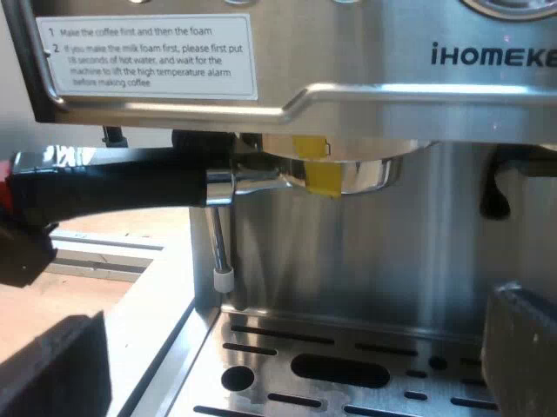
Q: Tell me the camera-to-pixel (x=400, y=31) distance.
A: About 5.7 inches.
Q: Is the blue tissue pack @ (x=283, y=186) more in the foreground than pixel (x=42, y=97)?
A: Not visible.
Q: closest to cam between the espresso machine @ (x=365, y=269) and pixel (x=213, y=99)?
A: Pixel (x=213, y=99).
